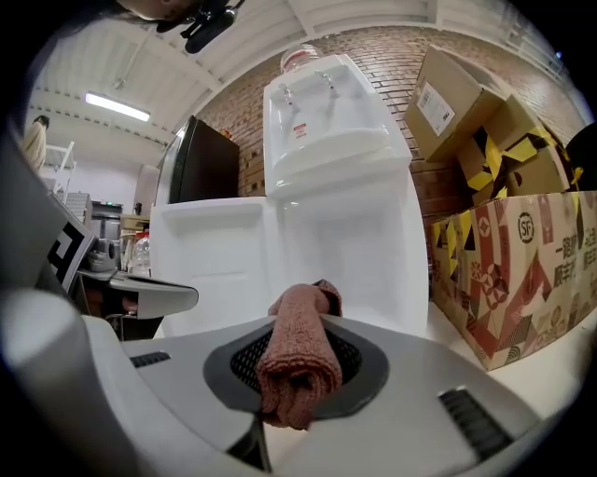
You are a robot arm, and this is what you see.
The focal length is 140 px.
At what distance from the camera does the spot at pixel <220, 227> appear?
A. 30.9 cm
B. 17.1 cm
A
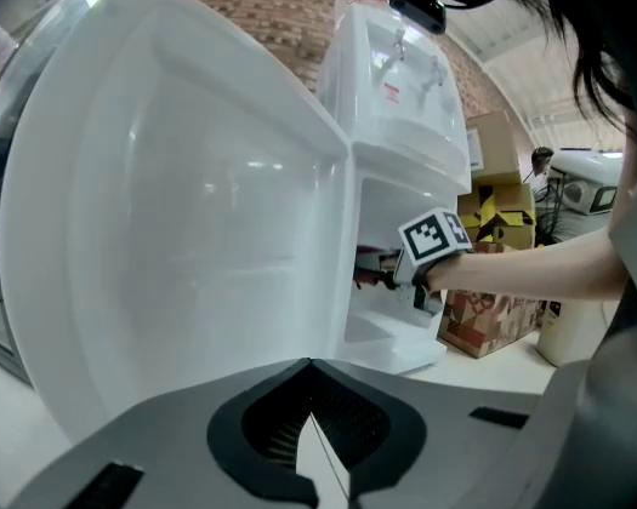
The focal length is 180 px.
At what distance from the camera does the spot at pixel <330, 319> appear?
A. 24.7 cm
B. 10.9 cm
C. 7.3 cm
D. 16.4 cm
A
